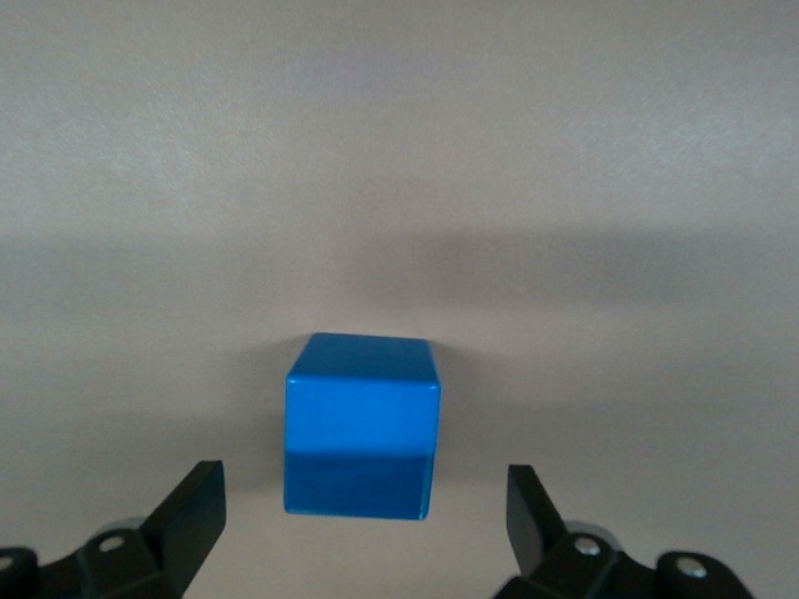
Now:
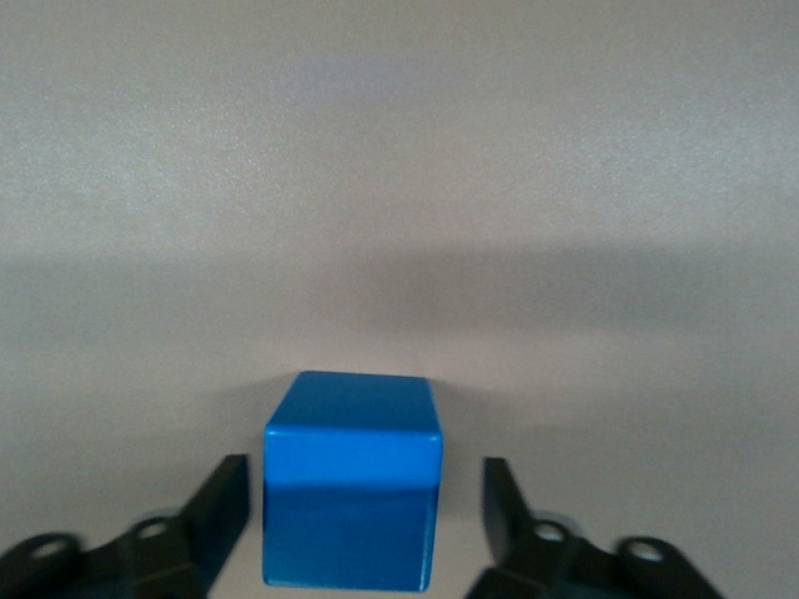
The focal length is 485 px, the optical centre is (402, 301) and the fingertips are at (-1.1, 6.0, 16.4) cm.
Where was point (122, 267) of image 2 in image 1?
[153, 238]
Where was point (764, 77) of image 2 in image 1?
[738, 67]
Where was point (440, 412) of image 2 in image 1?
[438, 368]
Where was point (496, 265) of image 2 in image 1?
[490, 238]
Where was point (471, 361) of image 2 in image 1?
[467, 325]
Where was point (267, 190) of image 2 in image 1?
[284, 168]
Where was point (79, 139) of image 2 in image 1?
[113, 120]
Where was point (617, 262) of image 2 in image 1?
[600, 237]
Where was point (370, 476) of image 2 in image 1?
[377, 420]
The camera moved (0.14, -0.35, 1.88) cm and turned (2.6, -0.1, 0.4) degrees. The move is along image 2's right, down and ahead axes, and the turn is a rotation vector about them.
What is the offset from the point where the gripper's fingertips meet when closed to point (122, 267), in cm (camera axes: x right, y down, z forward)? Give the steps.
In image 1: (153, 238)
Lens distortion: small
With the camera's turn undone = (153, 238) rotated by (-2.6, 0.1, -0.4) degrees = (155, 262)
Disparity in x = 155 - 122 = 33 px
Pixels from centre = 155 - 402 = -247 px
Depth = (focal length × move right - pixels from centre × move ahead) / disparity = (485 × 0.14 - (-247) × 1.88) / 33 = (67.9 - (-464.36)) / 33 = 532.26 / 33 = 16.1 cm
Right of the camera = (x - centre x) × depth / focal length = (122 - 402) × 16.1 / 485 = -9.3 cm
Down from the camera = (y - centre y) × depth / focal length = (267 - 301) × 16.1 / 485 = -1.1 cm
Offset = (right, down, depth) - fingertips = (-9.3, -1.1, 16.1) - (-1.1, 6.0, 16.4) = (-8.2, -7.1, -0.3) cm
Between the fingers? no
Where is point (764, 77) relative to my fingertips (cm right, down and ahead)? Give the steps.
In image 1: (738, 67)
Lens distortion: small
With the camera's turn undone = (738, 67) rotated by (-2.6, 0.1, -0.4) degrees = (731, 91)
Disparity in x = 731 - 764 = -33 px
Pixels from centre = 731 - 402 = 329 px
Depth = (focal length × move right - pixels from centre × move ahead) / disparity = (485 × 0.14 - 329 × 1.88) / (-33) = (67.9 - 618.52) / (-33) = -550.62 / (-33) = 16.7 cm
Right of the camera ≈ 12.6 cm
Down from the camera ≈ -7.8 cm
Offset = (right, down, depth) - fingertips = (12.6, -7.8, 16.7) - (-1.1, 6.0, 16.4) = (13.7, -13.8, 0.3) cm
Between the fingers? no
